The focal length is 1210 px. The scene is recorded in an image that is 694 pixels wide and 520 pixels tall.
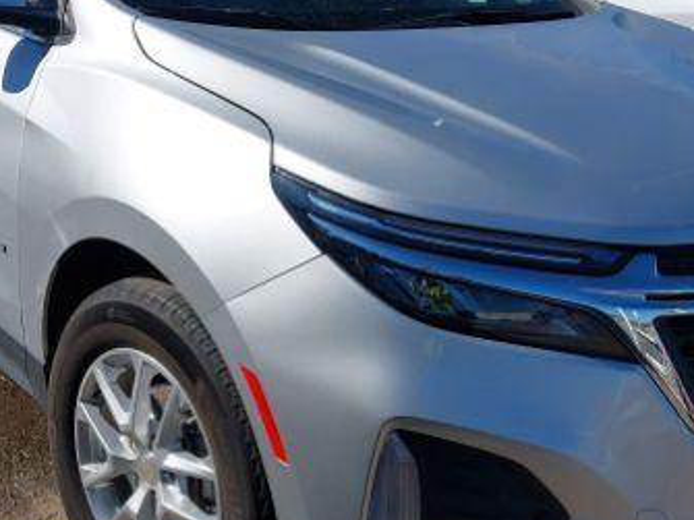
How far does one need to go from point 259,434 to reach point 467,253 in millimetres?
494

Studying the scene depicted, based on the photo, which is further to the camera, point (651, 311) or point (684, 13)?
point (684, 13)

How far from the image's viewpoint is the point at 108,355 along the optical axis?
259cm

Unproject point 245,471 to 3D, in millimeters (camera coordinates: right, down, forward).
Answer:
(-184, 382, 2214)

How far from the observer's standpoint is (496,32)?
303 cm

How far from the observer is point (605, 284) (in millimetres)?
2023

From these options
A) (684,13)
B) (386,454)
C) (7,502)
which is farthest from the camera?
(684,13)

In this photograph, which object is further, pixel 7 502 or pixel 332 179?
pixel 7 502

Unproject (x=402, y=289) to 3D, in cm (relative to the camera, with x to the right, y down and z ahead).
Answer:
(9, 5, 202)

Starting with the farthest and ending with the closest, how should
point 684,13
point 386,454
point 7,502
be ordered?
point 684,13 → point 7,502 → point 386,454

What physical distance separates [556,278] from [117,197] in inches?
36.5

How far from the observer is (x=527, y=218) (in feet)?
6.78

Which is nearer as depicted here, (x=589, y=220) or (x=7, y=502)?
(x=589, y=220)

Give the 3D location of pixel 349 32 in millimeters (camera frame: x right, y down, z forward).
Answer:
(5, -541, 2858)

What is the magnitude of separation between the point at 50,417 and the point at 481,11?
1538mm

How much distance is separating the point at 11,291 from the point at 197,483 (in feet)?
2.67

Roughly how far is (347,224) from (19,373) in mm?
1338

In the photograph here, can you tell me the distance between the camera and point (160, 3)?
2.85m

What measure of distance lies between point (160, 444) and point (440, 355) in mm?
786

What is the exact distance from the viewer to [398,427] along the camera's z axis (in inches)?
78.1

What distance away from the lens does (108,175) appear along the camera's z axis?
2.48 metres

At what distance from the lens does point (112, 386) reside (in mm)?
2621

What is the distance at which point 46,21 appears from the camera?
2.83m
